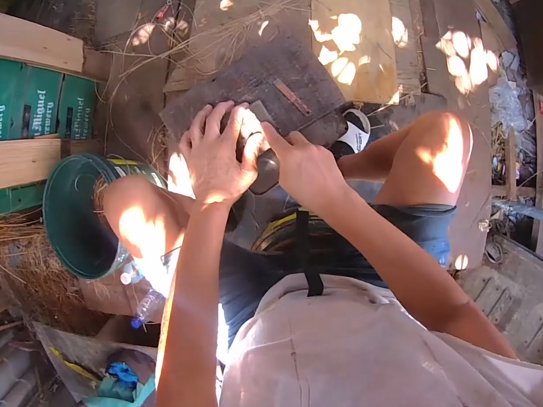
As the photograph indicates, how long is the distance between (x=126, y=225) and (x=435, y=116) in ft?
1.671

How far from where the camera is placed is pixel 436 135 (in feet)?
1.153

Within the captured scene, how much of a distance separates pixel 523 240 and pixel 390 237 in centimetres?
134.5

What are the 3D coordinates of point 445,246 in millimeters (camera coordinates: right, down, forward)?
(293, 72, 392)

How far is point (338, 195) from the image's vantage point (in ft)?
1.098

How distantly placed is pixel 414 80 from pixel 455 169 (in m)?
0.586

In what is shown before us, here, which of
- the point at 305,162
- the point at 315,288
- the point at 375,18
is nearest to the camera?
the point at 305,162

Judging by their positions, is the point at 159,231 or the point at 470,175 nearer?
the point at 159,231

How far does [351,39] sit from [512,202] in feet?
3.374

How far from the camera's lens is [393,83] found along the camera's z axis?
2.448 ft

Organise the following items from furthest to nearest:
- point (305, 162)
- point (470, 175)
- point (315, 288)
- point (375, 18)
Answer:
point (470, 175)
point (375, 18)
point (315, 288)
point (305, 162)

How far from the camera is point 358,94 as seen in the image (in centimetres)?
76.4

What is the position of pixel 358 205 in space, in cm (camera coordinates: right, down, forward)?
(10.9, 0.2, 33.0)

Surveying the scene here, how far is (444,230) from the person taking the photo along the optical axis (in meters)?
0.380

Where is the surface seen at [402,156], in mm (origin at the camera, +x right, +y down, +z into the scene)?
(214, -81, 410)

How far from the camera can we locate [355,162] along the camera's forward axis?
0.630 metres

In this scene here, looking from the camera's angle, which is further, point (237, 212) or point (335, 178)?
point (237, 212)

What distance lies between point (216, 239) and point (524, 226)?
59.68 inches

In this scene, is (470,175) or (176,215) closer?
(176,215)

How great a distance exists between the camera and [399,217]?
0.387 m

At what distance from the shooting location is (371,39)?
73.9 centimetres

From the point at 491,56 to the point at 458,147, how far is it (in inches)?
45.28

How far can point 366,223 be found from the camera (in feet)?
1.046
